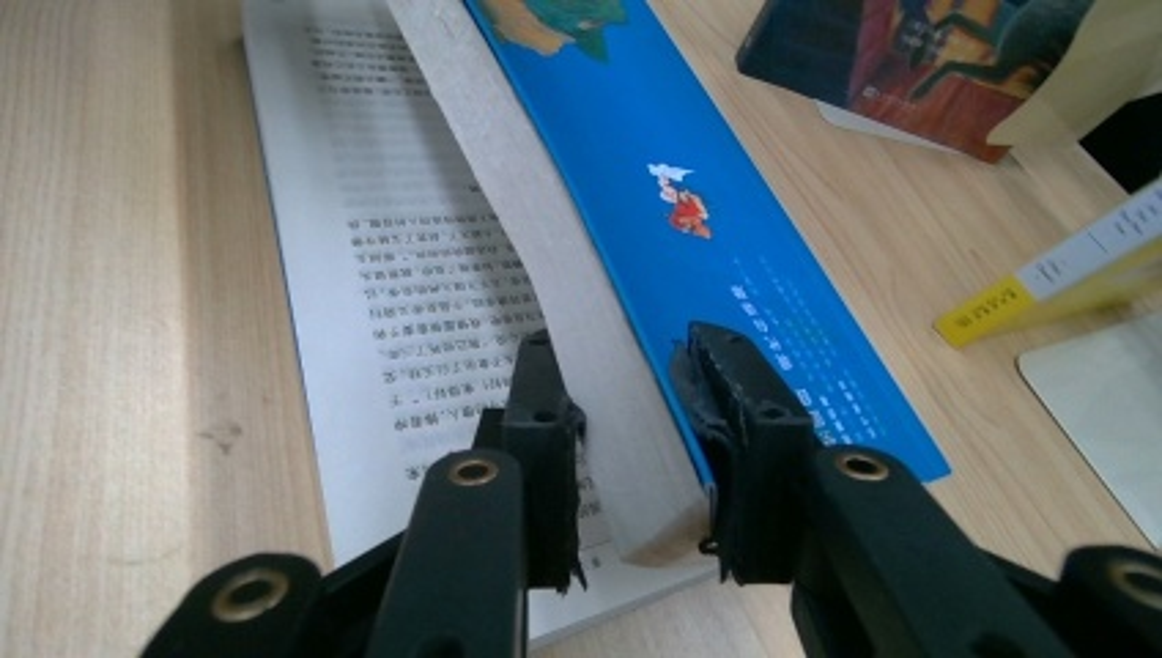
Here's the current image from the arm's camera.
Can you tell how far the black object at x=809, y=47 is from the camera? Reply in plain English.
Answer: The range from the camera to the black object at x=809, y=47 is 30.4 centimetres.
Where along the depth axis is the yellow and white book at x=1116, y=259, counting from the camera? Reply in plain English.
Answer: In camera coordinates, the yellow and white book at x=1116, y=259 has a depth of 19.6 centimetres.
